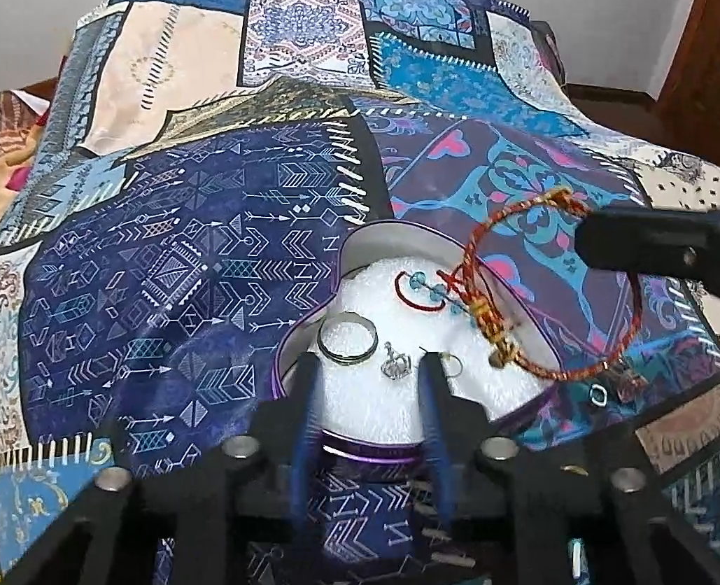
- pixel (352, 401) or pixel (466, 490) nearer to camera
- pixel (466, 490)
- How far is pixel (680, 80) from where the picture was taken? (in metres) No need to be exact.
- 1.44 m
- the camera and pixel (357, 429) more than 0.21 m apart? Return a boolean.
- false
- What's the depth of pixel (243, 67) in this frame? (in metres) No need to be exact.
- 0.45 m
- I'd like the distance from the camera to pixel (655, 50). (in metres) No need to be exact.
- 1.50 m
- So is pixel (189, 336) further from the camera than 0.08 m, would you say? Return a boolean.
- true
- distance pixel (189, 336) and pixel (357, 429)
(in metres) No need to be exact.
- 0.08 m
